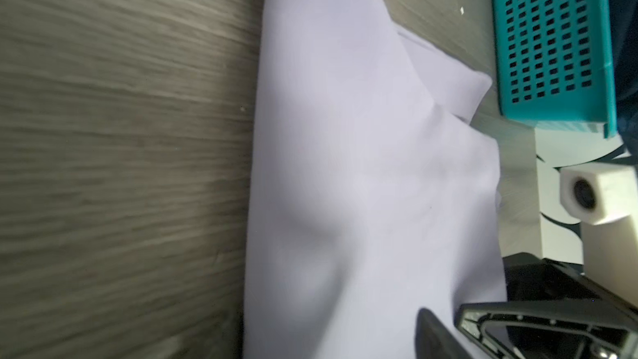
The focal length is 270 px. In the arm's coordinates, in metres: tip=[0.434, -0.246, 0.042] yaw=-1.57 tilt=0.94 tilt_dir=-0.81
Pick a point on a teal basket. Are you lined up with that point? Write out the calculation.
Teal basket: pixel (557, 89)
Going straight down, the gripper lands at: (314, 326)
Error right in the picture ≈ 0.331 m
Error up in the picture ≈ 0.164 m
Picture right, in the arm's axes = (cos(yaw), sin(yaw)) = (cos(-1.57), sin(-1.57)) = (0.001, -1.000)
Picture up, in the arm's axes = (-sin(yaw), cos(yaw)) = (1.000, 0.001)
Move = error right * picture right + error up * picture up = 0.331 * (0.001, -1.000) + 0.164 * (1.000, 0.001) = (0.164, -0.331) m
Target = tip + move = (0.434, -0.246) + (0.164, -0.331) = (0.598, -0.577) m
Distance to move = sqrt(0.164^2 + (-0.331)^2) = 0.369 m
Lined up (within 0.02 m)? 0.369 >= 0.02, so no
